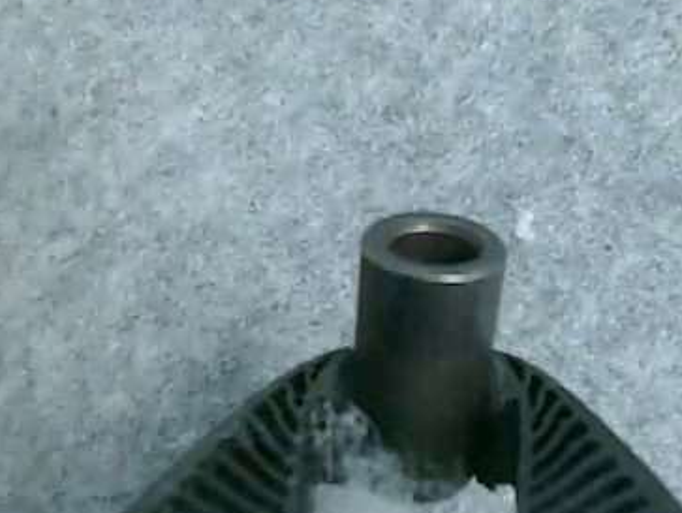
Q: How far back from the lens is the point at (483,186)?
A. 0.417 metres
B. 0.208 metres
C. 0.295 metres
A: B. 0.208 metres
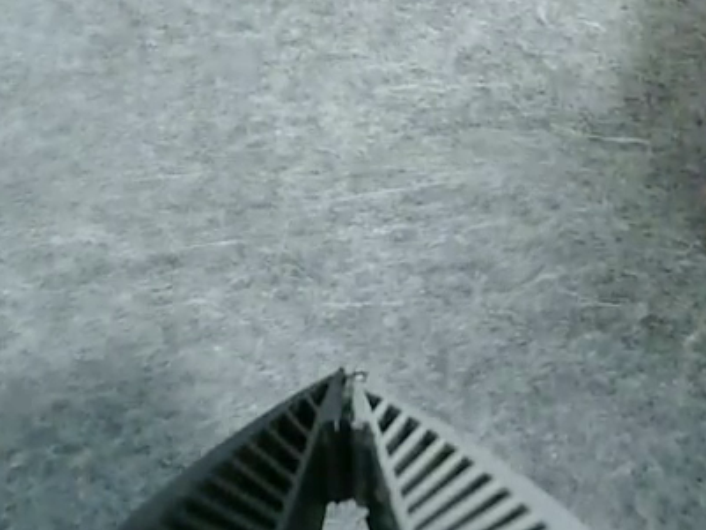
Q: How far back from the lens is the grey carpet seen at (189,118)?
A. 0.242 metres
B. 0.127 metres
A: A. 0.242 metres
